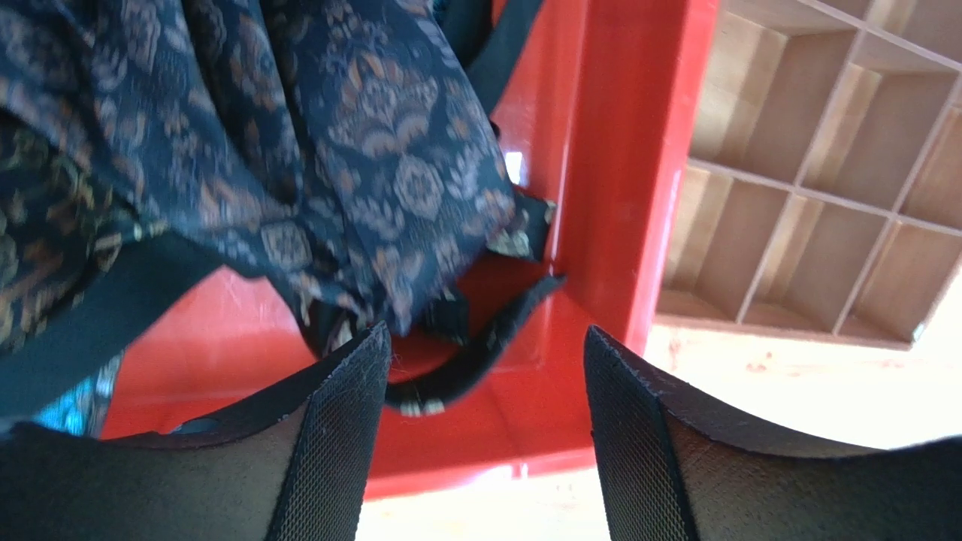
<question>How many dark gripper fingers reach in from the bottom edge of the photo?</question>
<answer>Two gripper fingers reach in from the bottom edge.</answer>
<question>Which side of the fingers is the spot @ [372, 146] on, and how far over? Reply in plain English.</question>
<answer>For the fingers to line up with the spot @ [372, 146], the hand should shift 3.8 centimeters left.</answer>
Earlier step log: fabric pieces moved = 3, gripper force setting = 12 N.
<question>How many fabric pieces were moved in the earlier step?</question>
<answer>The log says 3 fabric pieces were moved.</answer>
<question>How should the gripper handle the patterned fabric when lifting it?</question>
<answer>Pinch a loose fold firmly and lift slowly so that it doesn't snag or drag other pieces along.</answer>
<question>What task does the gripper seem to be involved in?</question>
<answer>Handling fabric items in a bin</answer>
